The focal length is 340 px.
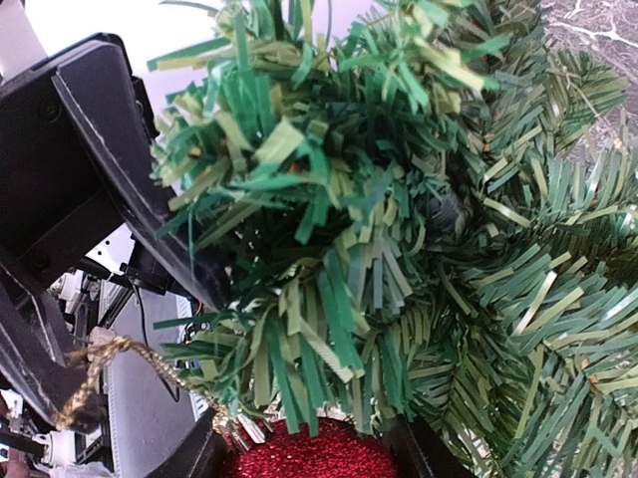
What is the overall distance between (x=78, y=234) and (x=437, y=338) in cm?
12.4

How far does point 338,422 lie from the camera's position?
69 mm

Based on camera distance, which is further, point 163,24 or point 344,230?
point 163,24

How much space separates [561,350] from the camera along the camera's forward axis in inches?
2.38

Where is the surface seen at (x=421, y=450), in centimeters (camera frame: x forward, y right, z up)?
(6.1, 2.4, -4.6)

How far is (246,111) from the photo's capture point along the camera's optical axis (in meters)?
0.051

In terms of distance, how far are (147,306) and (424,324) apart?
0.720 m

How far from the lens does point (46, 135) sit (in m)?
0.074

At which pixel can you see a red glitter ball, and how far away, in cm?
(300, 460), 6.0 cm

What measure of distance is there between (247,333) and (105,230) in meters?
0.084

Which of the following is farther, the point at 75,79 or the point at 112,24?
the point at 112,24

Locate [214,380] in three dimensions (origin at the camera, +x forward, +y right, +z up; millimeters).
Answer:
(62, -19, -28)

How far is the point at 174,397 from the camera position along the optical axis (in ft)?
1.599

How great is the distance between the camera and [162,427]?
482 mm

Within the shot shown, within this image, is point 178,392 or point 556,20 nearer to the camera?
point 556,20

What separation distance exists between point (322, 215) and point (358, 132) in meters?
0.017

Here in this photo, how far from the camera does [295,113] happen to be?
55mm

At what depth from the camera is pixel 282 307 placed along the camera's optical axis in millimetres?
62
